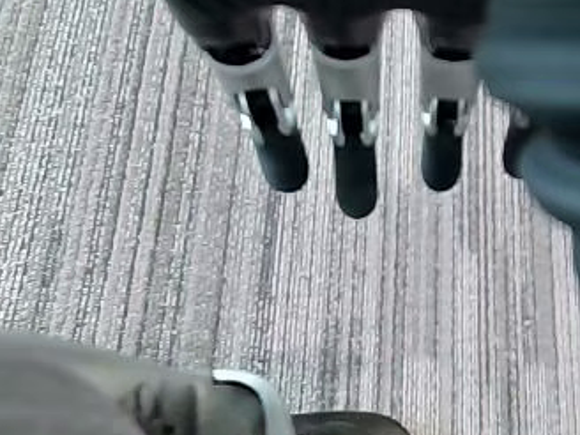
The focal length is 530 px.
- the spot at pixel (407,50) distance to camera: 0.508 metres
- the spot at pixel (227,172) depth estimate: 0.453 metres
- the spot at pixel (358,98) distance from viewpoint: 0.148 metres
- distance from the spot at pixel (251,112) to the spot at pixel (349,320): 0.272 metres
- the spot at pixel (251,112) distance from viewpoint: 0.163 metres
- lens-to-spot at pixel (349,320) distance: 0.406 metres
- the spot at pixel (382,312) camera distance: 0.410 metres
